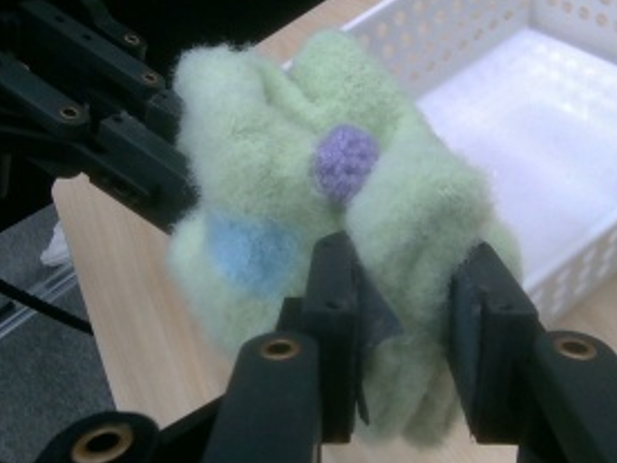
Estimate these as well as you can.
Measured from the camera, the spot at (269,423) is 48 millimetres away.
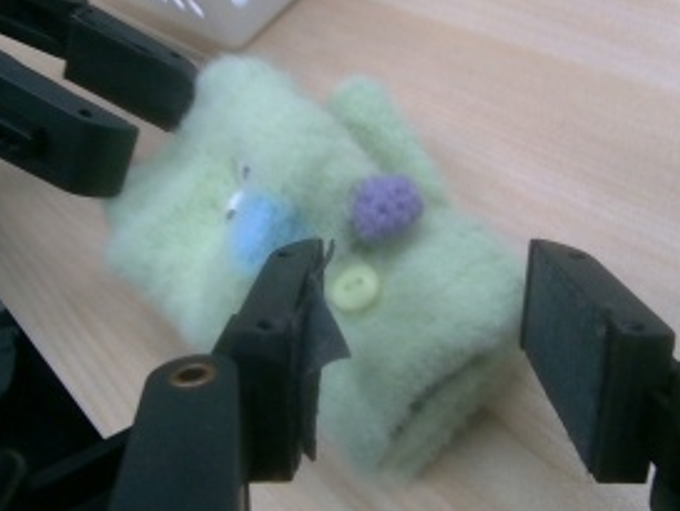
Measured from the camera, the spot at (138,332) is 185 millimetres away.
